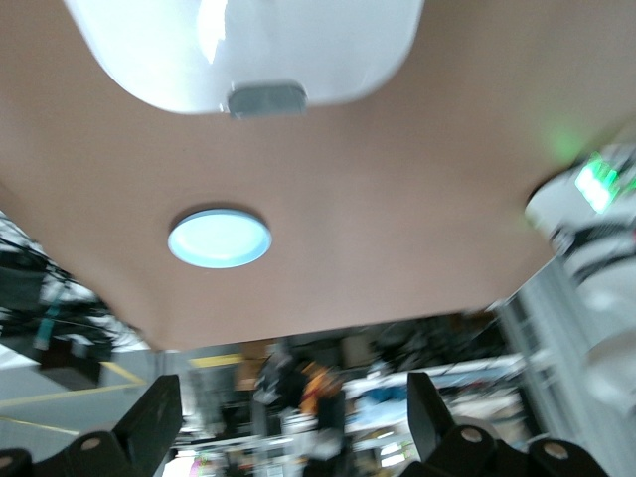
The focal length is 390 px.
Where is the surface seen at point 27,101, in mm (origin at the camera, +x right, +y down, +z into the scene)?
(-347, -164, 451)

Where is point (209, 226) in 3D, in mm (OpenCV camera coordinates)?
(-203, -26, 702)

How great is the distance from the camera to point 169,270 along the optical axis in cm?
81.9

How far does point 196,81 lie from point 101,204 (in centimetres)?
41.5

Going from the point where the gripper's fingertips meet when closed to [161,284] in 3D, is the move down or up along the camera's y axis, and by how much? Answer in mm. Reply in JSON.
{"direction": "down", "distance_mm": 41}

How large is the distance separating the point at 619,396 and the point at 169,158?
807 millimetres

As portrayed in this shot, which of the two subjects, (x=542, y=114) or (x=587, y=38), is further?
(x=542, y=114)

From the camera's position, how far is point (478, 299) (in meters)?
1.27

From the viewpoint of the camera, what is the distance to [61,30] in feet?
1.29

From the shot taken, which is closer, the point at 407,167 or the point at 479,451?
the point at 479,451

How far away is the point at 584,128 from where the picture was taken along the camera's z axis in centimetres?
64.3

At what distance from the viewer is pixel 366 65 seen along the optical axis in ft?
1.00

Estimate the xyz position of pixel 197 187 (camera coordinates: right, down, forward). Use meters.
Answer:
(-0.198, -0.085, 0.620)

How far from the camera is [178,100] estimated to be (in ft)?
1.01

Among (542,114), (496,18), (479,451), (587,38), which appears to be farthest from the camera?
(542,114)

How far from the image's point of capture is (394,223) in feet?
2.62

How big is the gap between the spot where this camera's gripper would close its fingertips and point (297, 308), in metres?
0.95

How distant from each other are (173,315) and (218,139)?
24.65 inches

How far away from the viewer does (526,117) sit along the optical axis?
0.60 meters

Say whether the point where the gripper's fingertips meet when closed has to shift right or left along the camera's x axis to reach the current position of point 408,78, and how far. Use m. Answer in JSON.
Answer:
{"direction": "right", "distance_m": 0.128}

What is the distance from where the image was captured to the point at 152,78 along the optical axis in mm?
288

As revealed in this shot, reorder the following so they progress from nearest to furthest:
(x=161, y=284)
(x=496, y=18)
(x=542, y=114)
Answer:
(x=496, y=18) → (x=542, y=114) → (x=161, y=284)

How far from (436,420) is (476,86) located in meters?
0.53

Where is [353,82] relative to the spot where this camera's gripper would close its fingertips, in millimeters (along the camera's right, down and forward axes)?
(38, -190, 155)

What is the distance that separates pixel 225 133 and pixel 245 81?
24.8 centimetres

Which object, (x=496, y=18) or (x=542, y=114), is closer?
(x=496, y=18)

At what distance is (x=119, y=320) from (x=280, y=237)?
20.90 inches
